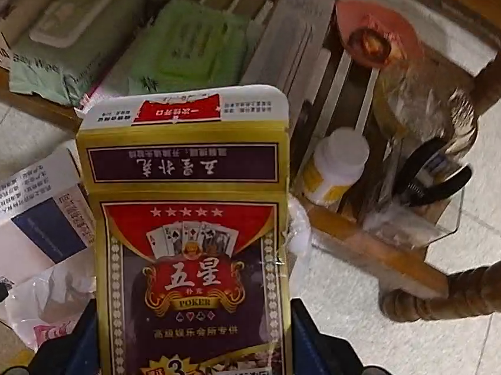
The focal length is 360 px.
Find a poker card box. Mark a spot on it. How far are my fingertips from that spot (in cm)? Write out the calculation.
Where the fingertips would meet: at (201, 317), depth ≈ 12.9 cm
Poker card box: at (183, 173), depth ≈ 9.6 cm
Forward = object depth − fingertip depth = 9.6 − 12.9 = -3.3 cm
Right of the fingertips ≈ -0.5 cm
Down from the fingertips ≈ -4.8 cm
Straight-line distance = √(forward² + right² + down²) = √((-3.3)² + (-0.5)² + (-4.8)²) = 5.8 cm
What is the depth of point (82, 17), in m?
0.337
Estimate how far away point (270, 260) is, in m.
0.106
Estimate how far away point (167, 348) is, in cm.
10.1
